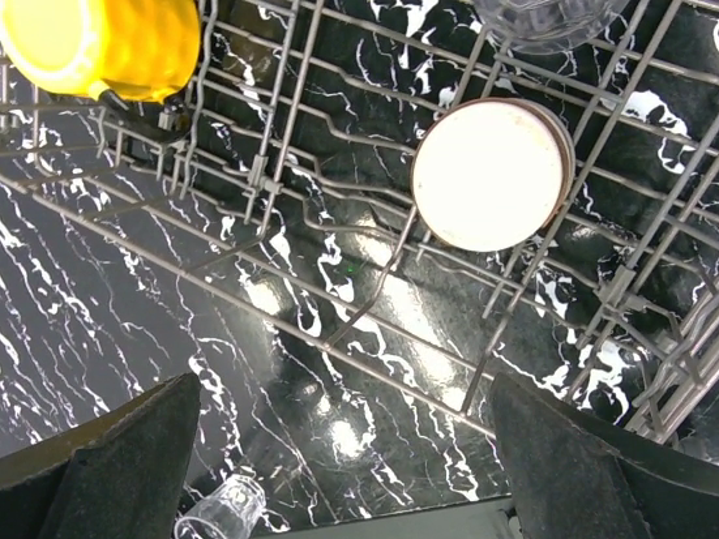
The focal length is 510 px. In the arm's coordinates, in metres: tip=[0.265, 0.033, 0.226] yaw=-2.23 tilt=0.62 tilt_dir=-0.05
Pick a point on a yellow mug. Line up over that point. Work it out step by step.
Yellow mug: pixel (90, 48)
Spot straight below the gripper: (473, 236)
Offset right in the picture ≈ -0.198 m
Offset up in the picture ≈ 0.111 m
Picture right, in the arm's axes = (cos(yaw), sin(yaw)) = (cos(-2.23), sin(-2.23)) = (-0.612, -0.790)
Picture up, in the arm's axes = (-sin(yaw), cos(yaw)) = (0.790, -0.612)
Move = offset right · picture right + offset up · picture up = -0.198 · (-0.612, -0.790) + 0.111 · (0.790, -0.612) = (0.209, 0.088) m
Goal = tip + move = (0.265, 0.033) + (0.209, 0.088) = (0.474, 0.121) m
Length of the move = √(0.209² + 0.088²) = 0.227 m
Lined up before the move (within 0.02 m)? 0.227 ≥ 0.02, so no
